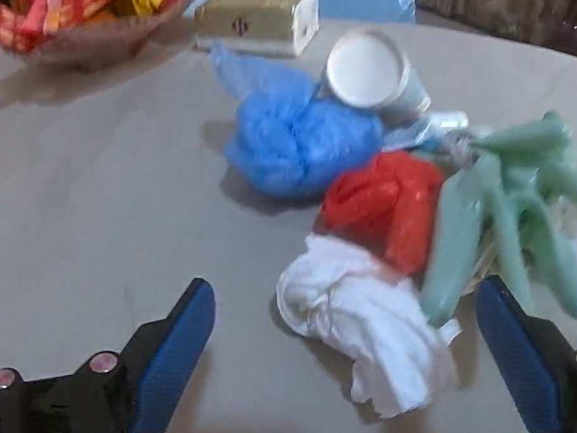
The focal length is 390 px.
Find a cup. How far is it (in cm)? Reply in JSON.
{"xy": [369, 72], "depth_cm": 23.3}
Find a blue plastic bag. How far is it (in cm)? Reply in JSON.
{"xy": [294, 141], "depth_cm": 21.5}
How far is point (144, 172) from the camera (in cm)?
24.7
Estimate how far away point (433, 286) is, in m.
0.14
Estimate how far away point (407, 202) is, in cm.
17.7
